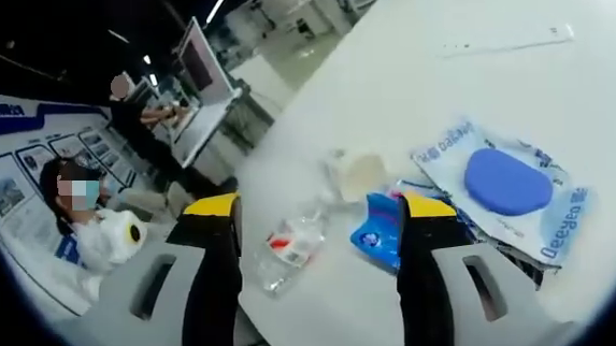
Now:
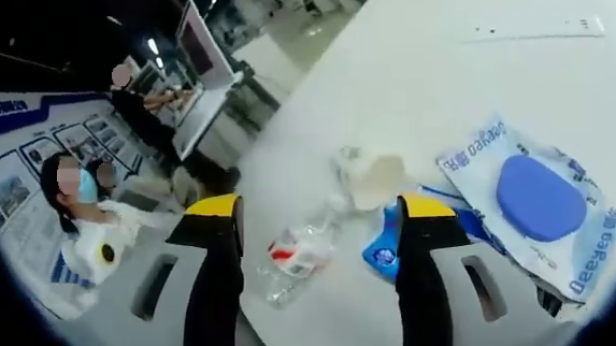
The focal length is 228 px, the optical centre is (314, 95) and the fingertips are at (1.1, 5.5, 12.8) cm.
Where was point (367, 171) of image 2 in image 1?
[351, 166]
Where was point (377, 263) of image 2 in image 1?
[364, 246]
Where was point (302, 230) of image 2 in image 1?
[297, 220]
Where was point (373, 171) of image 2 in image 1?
[356, 166]
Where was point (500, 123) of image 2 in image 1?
[468, 123]
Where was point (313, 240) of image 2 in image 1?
[307, 229]
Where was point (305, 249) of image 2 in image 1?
[300, 238]
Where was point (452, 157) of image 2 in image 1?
[424, 152]
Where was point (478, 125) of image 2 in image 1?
[448, 125]
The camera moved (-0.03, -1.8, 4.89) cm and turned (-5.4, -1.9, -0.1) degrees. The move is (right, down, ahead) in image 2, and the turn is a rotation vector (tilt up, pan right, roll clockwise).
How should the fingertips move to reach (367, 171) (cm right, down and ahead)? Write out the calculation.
Same point in image 1: (351, 166)
Lens distortion: small
Without the rotation = (351, 166) rotated by (5.4, 1.9, 0.1) degrees = (358, 143)
Parallax in y = 143 - 171 = -28 px
Pixels from centre = 143 - 95 = 48 px
Depth = (focal length * move down - pixels from centre * move ahead) / parallax = (228 * (-1.8) - 48 * 4.89) / (-28) = (-410.4 - 234.72) / (-28) = -645.12 / (-28) = 23.0 cm
Right of the camera ~ 5.7 cm
Down from the camera ~ 8.2 cm
From the fingertips = (right, down, depth) - fingertips = (5.7, 8.2, 23.0) - (1.1, 5.5, 12.8) = (4.6, 2.7, 10.2) cm
Would closing now pinch that exact spot? no
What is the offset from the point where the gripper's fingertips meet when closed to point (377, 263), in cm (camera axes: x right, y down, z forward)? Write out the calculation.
Same point in image 1: (364, 246)
Lens distortion: too large to triangulate
Depth ~ 16.8 cm
Right of the camera ~ 6.1 cm
Down from the camera ~ 16.2 cm
From the fingertips = (right, down, depth) - fingertips = (6.1, 16.2, 16.8) - (1.1, 5.5, 12.8) = (5.0, 10.7, 4.0) cm
Would closing now pinch that exact spot? no
